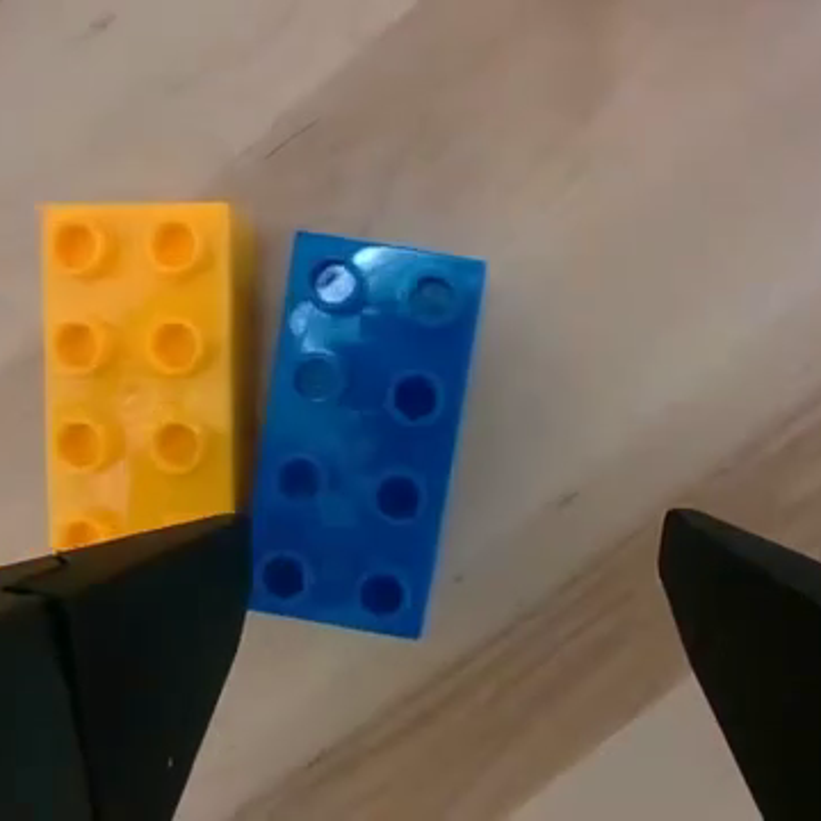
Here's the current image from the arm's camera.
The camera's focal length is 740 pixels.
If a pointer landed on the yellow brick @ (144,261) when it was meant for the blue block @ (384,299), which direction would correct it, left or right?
right

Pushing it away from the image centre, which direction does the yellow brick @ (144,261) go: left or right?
left

